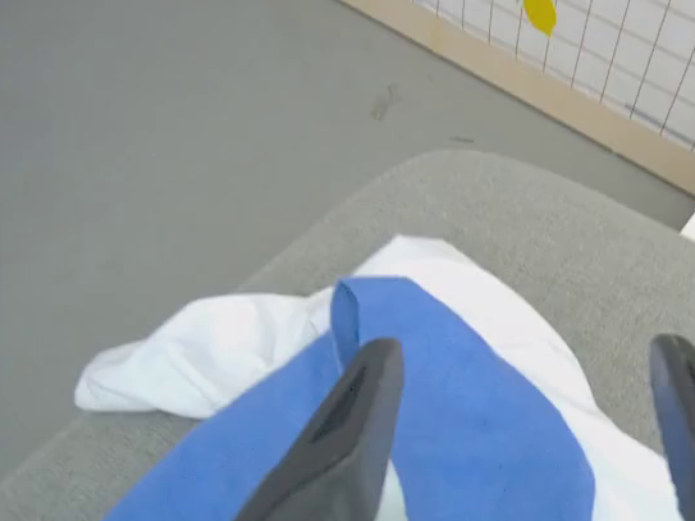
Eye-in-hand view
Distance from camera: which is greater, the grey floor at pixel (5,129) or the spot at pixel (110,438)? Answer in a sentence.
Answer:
Seen from the camera, of the grey floor at pixel (5,129) and the spot at pixel (110,438) the further one is the grey floor at pixel (5,129).
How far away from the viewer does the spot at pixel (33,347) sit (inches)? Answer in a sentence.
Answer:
Relative to the camera, the spot at pixel (33,347) sits at a depth of 30.9 inches.
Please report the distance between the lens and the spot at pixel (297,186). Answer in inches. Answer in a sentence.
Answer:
The distance from the camera to the spot at pixel (297,186) is 36.1 inches.
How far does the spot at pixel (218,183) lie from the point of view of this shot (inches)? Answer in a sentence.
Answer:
The depth of the spot at pixel (218,183) is 36.6 inches.
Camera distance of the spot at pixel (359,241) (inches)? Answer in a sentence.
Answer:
From where the picture was taken, the spot at pixel (359,241) is about 13.9 inches away.
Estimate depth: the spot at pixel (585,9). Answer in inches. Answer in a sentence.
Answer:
The estimated depth of the spot at pixel (585,9) from the camera is 32.2 inches.
